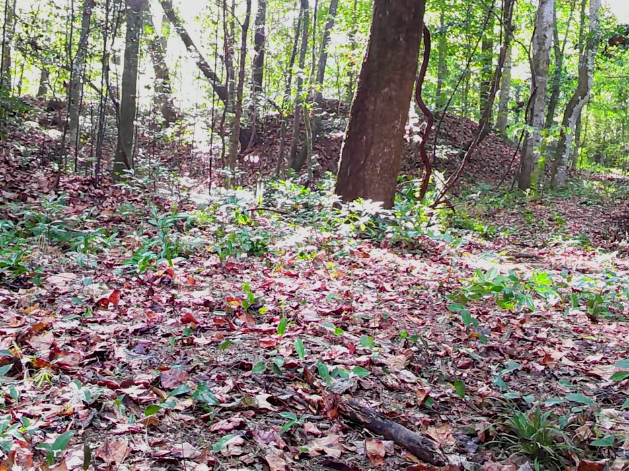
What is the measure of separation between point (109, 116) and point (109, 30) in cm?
384

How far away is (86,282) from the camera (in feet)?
13.2

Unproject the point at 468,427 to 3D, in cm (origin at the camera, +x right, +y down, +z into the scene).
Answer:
(69, 86, 259)

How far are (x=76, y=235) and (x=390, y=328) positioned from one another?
3821 mm

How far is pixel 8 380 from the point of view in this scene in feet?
8.38

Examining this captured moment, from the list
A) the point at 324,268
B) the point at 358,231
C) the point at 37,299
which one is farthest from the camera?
the point at 358,231

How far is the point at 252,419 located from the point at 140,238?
159 inches

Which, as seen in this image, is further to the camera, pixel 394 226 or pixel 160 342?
pixel 394 226

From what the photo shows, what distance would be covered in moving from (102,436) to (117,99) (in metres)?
10.0

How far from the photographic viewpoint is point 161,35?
1445 centimetres

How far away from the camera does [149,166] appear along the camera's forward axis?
1109 centimetres

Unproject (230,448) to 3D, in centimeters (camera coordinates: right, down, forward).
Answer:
(-33, 83, 221)

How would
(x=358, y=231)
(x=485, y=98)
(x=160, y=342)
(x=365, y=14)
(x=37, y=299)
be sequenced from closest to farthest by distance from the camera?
(x=160, y=342), (x=37, y=299), (x=358, y=231), (x=365, y=14), (x=485, y=98)

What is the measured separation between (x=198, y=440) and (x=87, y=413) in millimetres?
496

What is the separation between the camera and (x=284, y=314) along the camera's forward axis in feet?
12.4

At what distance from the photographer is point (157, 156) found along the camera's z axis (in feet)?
48.3

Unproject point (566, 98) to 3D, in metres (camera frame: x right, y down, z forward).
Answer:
(9.66, -5.27, 22.45)

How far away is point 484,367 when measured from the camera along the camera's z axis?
128 inches

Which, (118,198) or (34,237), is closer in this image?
(34,237)

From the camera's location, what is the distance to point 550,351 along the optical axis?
3539 millimetres

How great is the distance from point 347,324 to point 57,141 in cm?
958

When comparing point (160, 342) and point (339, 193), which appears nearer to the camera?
point (160, 342)

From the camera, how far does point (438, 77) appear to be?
16.0m
